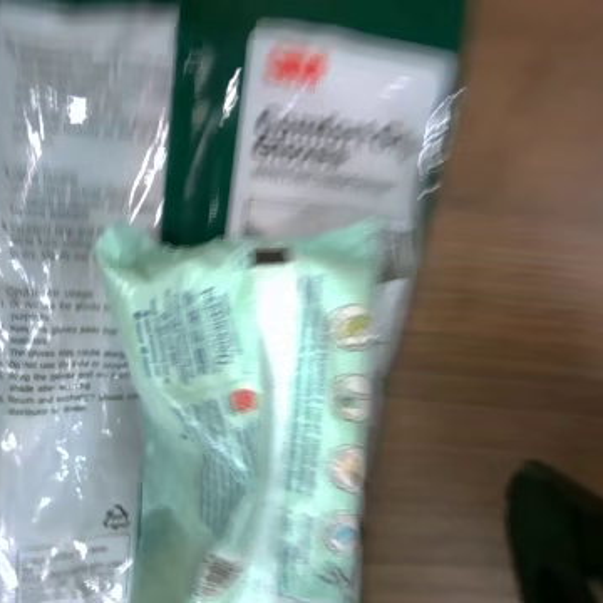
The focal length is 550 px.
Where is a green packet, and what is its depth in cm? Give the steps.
Location: (242, 312)
Endpoints: (143, 412), (369, 412)
Apparent size = 369 - 143 = 226 px
Actual size: about 6.1 cm
Distance from the camera = focal length * actual size / apparent size = 550 * 6.1 / 226 = 14.8 cm
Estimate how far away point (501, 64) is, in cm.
17.6
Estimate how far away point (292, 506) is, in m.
0.145
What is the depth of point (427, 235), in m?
0.184
